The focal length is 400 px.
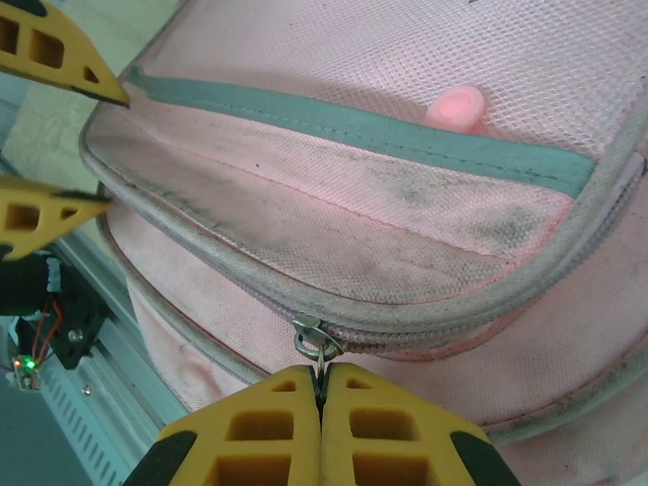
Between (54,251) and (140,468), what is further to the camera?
(54,251)

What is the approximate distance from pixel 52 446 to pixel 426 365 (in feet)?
1.357

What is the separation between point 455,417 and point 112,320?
0.363m

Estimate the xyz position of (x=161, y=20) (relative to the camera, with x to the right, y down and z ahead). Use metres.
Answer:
(-0.167, -0.224, 0.398)

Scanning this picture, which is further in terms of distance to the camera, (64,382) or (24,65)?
(64,382)

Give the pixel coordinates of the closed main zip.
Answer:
(313, 332)

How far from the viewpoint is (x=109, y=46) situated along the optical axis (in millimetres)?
441

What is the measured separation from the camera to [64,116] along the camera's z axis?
464 mm

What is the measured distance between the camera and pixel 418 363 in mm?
115

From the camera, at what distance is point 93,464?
33.5cm

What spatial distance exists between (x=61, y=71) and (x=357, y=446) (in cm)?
15.0

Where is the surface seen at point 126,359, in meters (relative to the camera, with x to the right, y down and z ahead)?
(-0.172, 0.102, 0.339)

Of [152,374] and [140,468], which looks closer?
[140,468]

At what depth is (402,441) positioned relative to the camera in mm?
61

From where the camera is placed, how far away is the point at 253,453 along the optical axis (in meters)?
0.059

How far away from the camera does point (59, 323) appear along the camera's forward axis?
37.5 cm

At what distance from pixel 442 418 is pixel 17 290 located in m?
0.425

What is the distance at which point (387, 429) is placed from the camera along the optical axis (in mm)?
73
